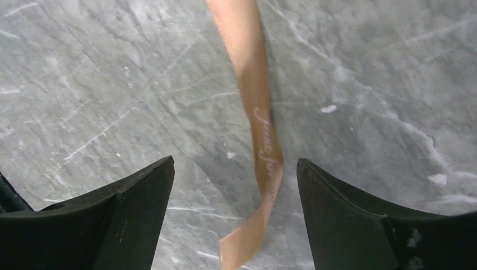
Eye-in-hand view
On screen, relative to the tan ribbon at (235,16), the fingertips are lower.
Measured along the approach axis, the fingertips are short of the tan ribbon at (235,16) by 0.05 m.
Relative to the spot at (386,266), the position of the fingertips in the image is higher.
